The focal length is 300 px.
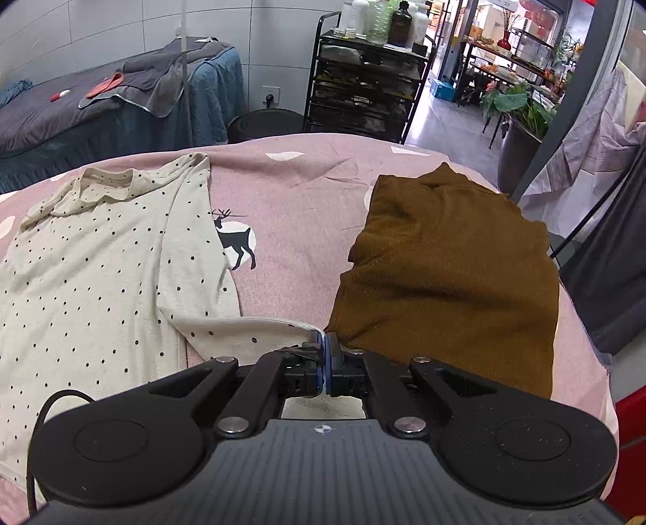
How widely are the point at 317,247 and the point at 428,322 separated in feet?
0.46

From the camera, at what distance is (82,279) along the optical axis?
268 mm

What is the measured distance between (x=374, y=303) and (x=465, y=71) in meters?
4.06

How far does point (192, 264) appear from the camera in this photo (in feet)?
0.97

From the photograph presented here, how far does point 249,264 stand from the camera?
303 mm

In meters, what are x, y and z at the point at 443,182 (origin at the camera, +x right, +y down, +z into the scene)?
(0.133, -0.095, 0.314)

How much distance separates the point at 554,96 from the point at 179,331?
416.9 centimetres

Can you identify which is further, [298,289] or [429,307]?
[298,289]

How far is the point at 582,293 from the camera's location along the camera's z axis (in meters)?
1.03

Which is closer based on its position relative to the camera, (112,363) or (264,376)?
(264,376)

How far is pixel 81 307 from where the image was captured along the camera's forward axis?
0.25 metres

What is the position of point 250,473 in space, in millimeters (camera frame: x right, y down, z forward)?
(-13, 36, 42)

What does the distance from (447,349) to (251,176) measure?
0.32 metres

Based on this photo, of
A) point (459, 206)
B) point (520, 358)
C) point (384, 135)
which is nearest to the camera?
point (520, 358)

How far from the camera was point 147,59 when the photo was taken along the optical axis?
0.61 m

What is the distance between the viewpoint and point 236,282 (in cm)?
28.9

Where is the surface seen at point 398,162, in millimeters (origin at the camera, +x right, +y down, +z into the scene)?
(94, -137, 372)

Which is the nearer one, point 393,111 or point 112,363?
point 112,363

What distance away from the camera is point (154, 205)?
1.119 ft

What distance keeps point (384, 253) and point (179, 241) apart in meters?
0.22

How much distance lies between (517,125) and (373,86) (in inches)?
56.98

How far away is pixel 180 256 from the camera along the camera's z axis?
29.2 centimetres

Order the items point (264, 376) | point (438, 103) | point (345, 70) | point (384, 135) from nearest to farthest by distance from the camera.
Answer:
point (264, 376) < point (345, 70) < point (384, 135) < point (438, 103)
